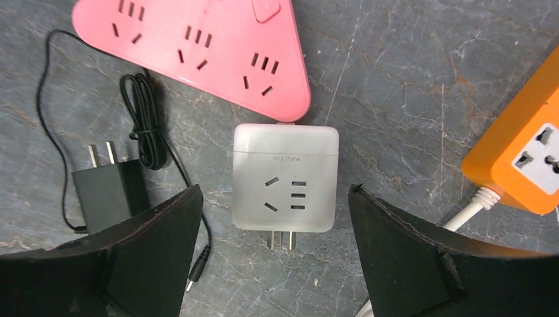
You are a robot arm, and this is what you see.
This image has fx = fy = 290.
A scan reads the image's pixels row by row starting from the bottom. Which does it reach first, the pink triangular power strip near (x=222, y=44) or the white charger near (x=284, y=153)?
the white charger
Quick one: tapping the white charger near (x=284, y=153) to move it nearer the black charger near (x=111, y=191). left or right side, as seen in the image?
right
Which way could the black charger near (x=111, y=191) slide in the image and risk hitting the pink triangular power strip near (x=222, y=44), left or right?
right
